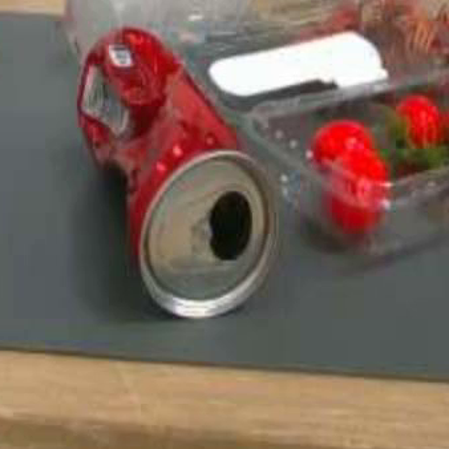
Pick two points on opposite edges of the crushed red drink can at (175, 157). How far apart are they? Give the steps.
Real size ~ 13.1 cm
Opposite edges: (123, 30), (236, 306)
Apparent size = sqrt((236 - 123)**2 + (306 - 30)**2) = 298 px
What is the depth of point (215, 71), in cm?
39.9
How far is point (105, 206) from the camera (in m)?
0.314
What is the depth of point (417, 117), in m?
0.348
